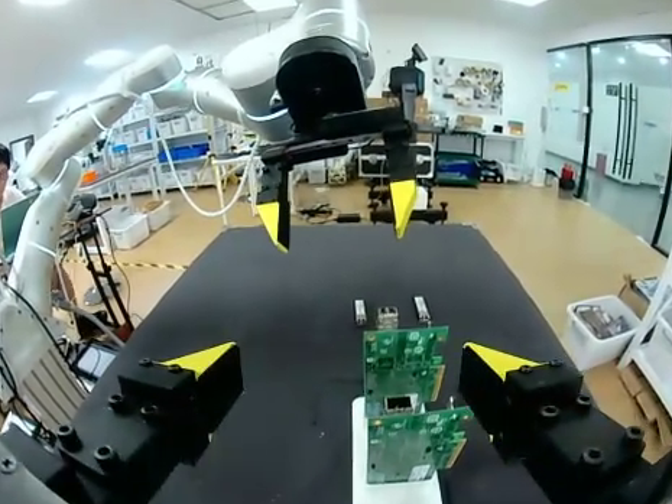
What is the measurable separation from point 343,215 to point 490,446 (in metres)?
2.688

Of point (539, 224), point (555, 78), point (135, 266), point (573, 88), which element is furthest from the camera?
point (555, 78)

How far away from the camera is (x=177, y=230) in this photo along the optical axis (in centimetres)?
284.2

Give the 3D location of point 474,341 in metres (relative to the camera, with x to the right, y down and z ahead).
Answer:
(0.193, 0.129, 0.385)

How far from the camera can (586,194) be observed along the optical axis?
2.957m

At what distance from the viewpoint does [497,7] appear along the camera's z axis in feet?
8.335

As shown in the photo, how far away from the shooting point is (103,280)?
1516mm

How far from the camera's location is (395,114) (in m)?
0.233

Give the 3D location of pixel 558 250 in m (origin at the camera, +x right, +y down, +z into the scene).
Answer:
(1.766, 0.005, 1.966)

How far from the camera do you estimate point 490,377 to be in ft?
0.255

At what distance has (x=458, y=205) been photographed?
9.579 feet

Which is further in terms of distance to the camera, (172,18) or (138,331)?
(172,18)

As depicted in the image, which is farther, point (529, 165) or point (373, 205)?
point (529, 165)

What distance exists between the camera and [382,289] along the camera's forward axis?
521mm

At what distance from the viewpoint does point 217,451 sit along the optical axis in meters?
0.258

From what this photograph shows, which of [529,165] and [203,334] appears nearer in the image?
[203,334]

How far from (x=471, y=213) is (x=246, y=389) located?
9.366 ft

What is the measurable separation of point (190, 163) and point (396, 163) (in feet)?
14.837

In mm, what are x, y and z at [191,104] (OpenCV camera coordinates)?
(-301, -295, 520)

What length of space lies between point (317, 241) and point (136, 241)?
2.728 metres

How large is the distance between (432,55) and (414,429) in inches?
170.55

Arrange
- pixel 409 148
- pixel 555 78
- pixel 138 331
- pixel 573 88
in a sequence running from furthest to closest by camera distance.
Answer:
pixel 555 78, pixel 573 88, pixel 138 331, pixel 409 148

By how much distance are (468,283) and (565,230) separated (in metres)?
2.618
